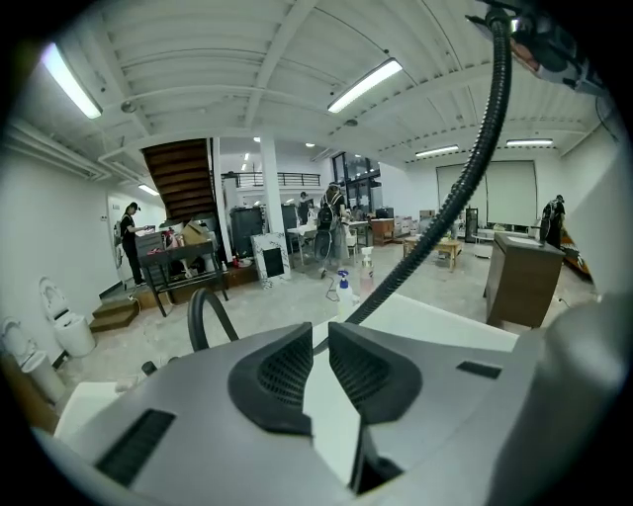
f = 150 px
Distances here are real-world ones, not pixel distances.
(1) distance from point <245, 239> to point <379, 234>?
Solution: 355 cm.
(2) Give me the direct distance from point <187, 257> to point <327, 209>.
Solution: 200 cm.
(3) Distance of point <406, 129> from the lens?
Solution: 251 cm.
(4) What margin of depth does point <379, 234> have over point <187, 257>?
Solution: 268 cm.
